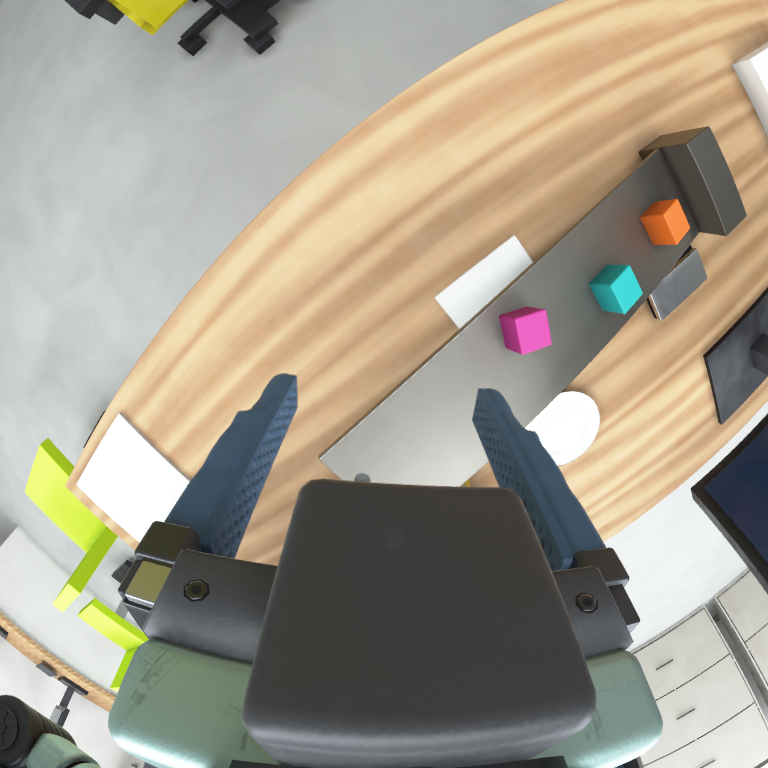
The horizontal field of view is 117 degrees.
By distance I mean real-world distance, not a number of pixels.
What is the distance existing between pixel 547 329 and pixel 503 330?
0.04 metres

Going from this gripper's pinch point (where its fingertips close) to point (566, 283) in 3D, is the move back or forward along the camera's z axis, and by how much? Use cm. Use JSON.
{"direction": "forward", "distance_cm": 17.3}

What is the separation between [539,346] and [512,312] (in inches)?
1.62

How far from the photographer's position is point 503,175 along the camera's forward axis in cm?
39.3

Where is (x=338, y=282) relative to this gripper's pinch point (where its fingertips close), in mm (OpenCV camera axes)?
(-57, -131, 282)

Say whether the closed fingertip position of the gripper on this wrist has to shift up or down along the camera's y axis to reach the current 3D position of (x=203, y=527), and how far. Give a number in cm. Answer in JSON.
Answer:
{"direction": "down", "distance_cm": 2.7}

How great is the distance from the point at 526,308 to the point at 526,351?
1.78 inches

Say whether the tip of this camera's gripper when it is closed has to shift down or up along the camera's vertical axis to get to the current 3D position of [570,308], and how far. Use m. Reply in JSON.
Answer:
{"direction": "up", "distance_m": 0.084}

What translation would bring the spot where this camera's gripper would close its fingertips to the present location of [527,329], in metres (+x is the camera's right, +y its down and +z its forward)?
(0.124, -0.054, 0.142)

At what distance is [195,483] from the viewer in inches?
3.51

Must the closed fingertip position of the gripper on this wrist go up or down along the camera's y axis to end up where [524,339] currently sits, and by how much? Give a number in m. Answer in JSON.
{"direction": "up", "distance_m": 0.045}

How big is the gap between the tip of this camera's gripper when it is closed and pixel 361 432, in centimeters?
18.3

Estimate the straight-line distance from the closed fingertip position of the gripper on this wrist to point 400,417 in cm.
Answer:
18.2

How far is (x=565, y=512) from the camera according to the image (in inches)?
3.51

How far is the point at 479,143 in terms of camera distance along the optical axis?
378 mm

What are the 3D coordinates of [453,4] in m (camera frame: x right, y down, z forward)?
(0.227, -1.242, 0.767)

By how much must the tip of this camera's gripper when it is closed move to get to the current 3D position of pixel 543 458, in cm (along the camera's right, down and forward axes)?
(5.1, 1.8, -5.5)

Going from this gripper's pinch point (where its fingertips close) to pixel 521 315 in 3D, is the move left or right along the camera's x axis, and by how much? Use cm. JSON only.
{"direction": "right", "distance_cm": 11.9}

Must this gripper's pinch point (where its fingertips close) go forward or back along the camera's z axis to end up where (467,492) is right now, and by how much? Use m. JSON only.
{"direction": "back", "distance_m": 0.120}

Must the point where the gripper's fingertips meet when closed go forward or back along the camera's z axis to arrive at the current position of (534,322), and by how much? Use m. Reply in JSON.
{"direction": "forward", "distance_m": 0.141}
